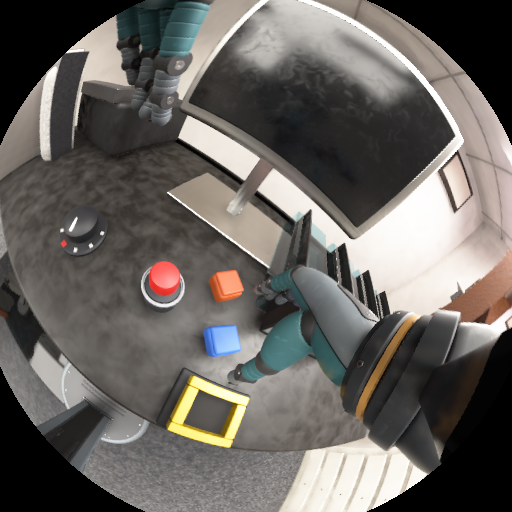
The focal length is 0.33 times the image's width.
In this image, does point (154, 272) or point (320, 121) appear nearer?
point (154, 272)

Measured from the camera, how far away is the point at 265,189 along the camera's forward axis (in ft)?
6.040

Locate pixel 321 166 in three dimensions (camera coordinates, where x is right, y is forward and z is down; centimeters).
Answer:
(14.4, 31.4, -19.7)

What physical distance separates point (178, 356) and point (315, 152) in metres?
0.477

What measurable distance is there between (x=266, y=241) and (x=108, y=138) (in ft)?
2.055

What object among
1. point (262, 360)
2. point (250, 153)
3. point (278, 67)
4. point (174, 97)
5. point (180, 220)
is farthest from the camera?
point (250, 153)

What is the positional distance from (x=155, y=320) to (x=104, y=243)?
191mm

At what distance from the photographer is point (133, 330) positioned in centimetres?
20.8

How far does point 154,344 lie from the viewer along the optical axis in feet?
0.714

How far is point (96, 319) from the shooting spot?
17.4 centimetres

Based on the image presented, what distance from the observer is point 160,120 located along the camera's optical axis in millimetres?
72

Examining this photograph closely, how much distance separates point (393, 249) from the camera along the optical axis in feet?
5.624

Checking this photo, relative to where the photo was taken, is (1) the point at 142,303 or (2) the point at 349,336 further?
(1) the point at 142,303

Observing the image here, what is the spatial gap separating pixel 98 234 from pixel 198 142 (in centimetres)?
199.5

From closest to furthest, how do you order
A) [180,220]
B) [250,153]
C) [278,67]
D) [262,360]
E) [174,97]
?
[174,97] → [262,360] → [278,67] → [180,220] → [250,153]

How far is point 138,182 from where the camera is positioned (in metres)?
0.366

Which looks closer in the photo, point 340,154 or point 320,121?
point 320,121

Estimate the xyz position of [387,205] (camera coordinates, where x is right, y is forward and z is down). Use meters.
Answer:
(0.329, 0.317, -0.126)

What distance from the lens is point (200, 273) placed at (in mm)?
346

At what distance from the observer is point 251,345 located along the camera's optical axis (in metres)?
0.317

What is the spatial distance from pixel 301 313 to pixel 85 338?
0.321 meters

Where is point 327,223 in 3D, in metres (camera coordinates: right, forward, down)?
(0.854, 1.859, -0.388)

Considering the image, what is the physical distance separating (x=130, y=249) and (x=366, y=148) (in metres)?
0.536
